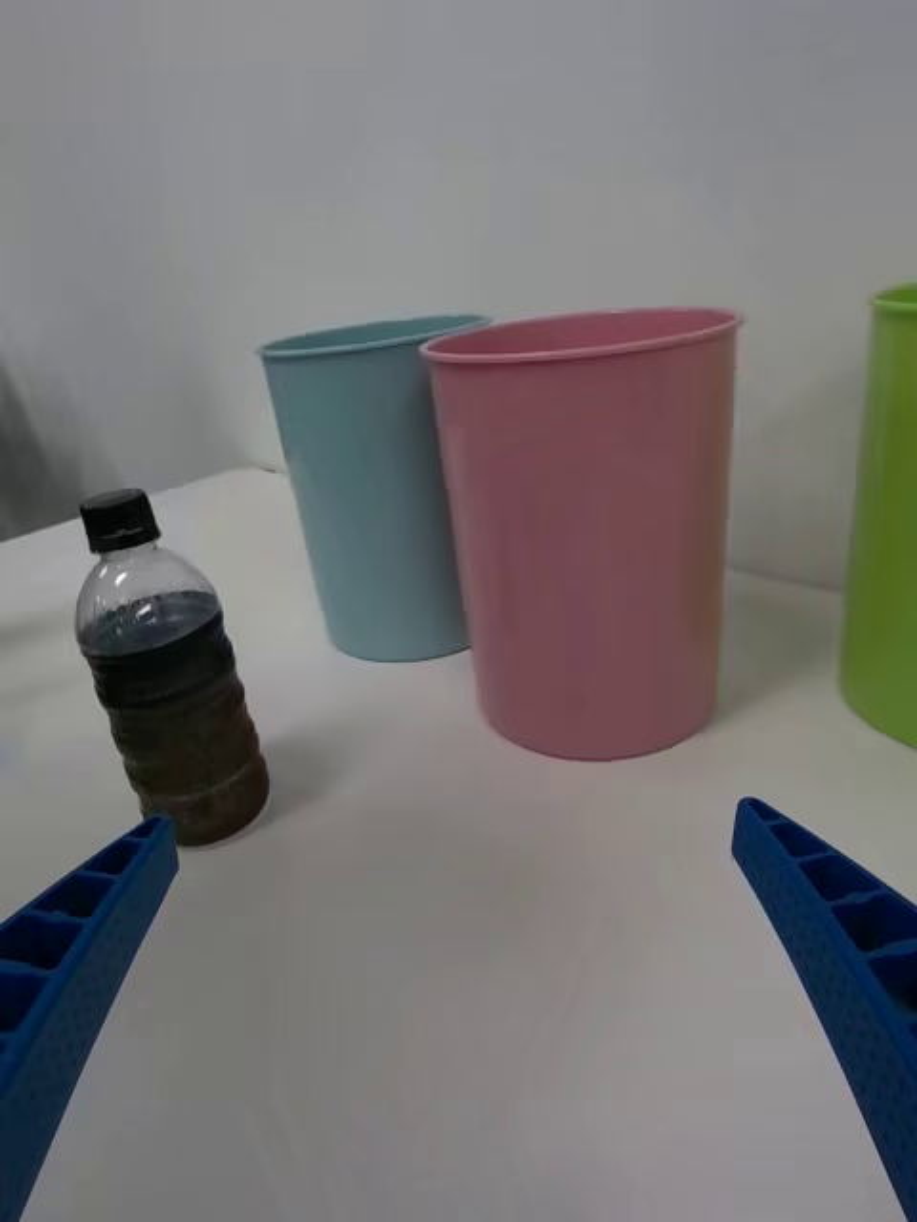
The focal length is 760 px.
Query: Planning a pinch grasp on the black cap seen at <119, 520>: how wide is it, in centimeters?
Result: 2.9cm.
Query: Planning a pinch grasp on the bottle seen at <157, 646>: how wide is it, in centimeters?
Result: 6.6cm.
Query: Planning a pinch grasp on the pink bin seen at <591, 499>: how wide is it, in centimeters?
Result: 13.8cm.
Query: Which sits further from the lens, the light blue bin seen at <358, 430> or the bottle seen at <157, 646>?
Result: The light blue bin.
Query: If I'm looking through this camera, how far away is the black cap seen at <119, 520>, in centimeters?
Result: 33.4cm.
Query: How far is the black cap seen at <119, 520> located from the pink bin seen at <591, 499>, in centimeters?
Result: 21.3cm.
